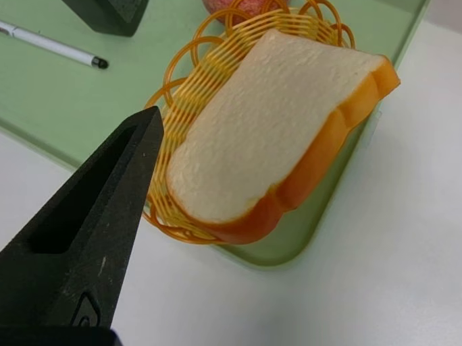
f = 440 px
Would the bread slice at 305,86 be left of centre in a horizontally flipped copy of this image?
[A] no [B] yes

B

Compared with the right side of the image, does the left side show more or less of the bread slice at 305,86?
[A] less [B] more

A

